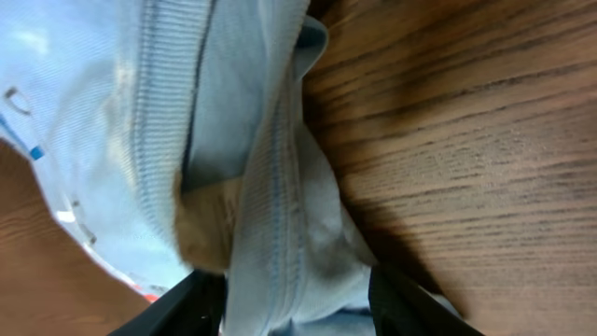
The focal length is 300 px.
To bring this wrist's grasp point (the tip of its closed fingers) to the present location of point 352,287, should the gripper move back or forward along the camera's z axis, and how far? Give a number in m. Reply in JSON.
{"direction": "forward", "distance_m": 0.027}

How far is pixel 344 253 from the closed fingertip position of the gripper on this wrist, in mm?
32

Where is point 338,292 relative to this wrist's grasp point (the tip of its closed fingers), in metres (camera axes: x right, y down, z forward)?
(0.017, 0.014, 0.023)

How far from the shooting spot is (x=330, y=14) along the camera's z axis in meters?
0.103

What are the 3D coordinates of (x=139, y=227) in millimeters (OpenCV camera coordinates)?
(-50, 19, 97)

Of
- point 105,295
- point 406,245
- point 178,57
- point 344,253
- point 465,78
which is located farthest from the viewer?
point 105,295

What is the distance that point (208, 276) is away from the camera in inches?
3.28

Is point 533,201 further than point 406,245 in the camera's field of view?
No

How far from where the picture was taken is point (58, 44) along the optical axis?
0.093 metres

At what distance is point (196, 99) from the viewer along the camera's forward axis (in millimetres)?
84

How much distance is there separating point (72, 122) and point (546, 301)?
20.1 cm

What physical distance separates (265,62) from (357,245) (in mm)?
87

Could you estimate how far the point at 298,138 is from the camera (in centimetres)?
11.1

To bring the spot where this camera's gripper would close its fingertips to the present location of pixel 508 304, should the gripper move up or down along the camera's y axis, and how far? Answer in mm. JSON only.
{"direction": "down", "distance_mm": 30}

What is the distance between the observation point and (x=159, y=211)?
0.086m

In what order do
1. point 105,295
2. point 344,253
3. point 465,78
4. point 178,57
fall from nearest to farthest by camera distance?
point 178,57 < point 465,78 < point 344,253 < point 105,295

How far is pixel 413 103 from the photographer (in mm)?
109

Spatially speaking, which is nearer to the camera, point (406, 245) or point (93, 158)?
point (93, 158)

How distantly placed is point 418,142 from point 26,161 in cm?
27.9

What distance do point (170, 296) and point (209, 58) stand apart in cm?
6.1

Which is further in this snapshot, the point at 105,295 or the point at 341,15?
the point at 105,295

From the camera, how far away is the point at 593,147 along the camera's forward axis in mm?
96

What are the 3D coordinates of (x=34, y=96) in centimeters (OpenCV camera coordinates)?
(-9.6, -2.6, 11.1)

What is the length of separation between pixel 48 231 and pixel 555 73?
38.2 centimetres

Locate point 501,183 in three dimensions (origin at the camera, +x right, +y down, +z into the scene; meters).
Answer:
(0.077, 0.006, 0.112)

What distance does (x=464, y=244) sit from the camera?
0.432 feet
